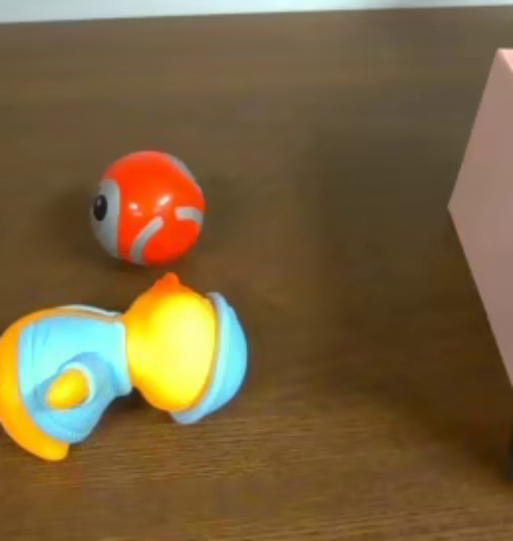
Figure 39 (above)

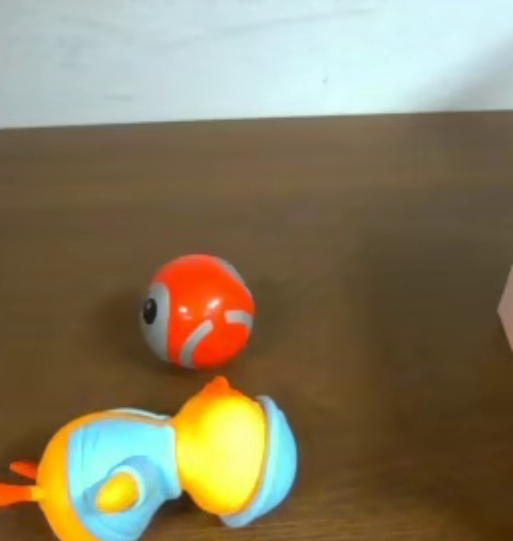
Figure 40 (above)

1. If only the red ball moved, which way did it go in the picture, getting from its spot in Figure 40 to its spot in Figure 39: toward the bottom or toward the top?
Toward the top.
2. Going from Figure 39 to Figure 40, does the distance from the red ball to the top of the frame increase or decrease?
Increase.
